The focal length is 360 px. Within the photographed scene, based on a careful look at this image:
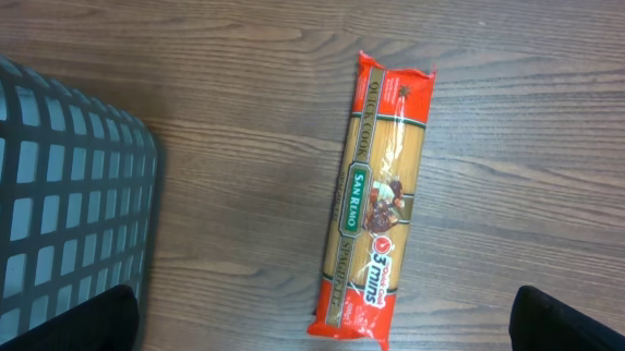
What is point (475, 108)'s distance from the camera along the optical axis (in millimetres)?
392

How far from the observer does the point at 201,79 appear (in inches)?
17.07

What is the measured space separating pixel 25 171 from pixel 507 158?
1.406ft

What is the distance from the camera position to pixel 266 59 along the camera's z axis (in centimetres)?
42.3

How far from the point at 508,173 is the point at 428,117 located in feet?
0.36

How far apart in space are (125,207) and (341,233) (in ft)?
0.71

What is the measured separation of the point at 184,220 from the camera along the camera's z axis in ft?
1.44

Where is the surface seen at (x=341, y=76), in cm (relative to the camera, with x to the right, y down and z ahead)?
(3.4, -11.4, 41.2)

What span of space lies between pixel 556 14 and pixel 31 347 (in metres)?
0.49

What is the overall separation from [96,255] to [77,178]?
77 mm

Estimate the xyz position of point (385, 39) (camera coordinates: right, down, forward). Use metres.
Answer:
(0.084, -0.155, 0.405)

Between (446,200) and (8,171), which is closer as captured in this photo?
(8,171)

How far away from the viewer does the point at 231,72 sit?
429 millimetres

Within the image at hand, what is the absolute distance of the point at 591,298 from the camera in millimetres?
376

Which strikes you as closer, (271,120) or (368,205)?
(368,205)

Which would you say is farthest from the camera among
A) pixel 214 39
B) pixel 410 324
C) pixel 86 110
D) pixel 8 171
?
pixel 214 39

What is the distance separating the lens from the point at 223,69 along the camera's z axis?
43.0cm

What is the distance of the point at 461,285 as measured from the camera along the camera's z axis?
0.39 meters

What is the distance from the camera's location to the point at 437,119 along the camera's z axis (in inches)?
15.65

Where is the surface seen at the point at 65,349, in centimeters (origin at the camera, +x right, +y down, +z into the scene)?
(-4.7, 3.3, 6.7)

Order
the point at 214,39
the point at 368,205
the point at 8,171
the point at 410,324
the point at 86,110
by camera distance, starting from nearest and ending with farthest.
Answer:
the point at 8,171, the point at 86,110, the point at 368,205, the point at 410,324, the point at 214,39

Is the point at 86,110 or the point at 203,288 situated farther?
the point at 203,288

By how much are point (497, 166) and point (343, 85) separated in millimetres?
196
